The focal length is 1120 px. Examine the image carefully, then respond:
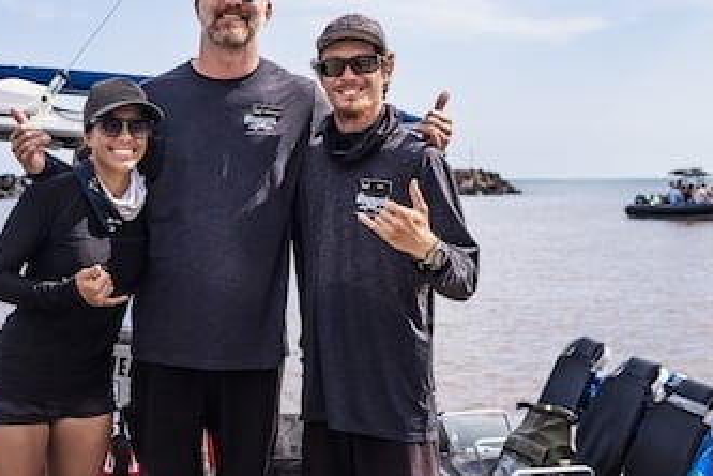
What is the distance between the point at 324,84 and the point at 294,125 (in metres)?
0.16

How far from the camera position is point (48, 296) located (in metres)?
2.55

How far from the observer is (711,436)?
426cm

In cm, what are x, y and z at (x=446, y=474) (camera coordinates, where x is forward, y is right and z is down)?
(513, 40, 107)

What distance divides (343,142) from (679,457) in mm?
2196

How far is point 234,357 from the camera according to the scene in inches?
106

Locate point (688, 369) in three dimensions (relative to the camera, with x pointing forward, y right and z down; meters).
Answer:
(13.79, 3.86, 1.56)

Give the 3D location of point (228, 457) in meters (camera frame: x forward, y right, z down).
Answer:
(2.81, -0.32, 0.56)

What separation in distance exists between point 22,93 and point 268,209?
1184 mm

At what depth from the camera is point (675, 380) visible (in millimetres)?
4579

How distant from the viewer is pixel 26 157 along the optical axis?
2671 mm

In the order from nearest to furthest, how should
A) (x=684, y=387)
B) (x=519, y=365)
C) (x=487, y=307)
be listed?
(x=684, y=387)
(x=519, y=365)
(x=487, y=307)

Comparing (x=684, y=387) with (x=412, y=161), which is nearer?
(x=412, y=161)

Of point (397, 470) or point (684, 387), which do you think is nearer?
point (397, 470)

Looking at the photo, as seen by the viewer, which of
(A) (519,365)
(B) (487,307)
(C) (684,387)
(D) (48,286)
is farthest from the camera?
(B) (487,307)

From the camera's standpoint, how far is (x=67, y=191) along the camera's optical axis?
105 inches

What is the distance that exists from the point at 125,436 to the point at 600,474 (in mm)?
1936

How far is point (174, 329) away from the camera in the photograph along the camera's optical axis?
270cm

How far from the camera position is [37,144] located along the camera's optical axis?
8.82 ft

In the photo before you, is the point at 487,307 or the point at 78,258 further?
the point at 487,307

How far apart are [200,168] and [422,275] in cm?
60

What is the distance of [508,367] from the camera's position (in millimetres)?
12854

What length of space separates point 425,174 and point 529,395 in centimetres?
918
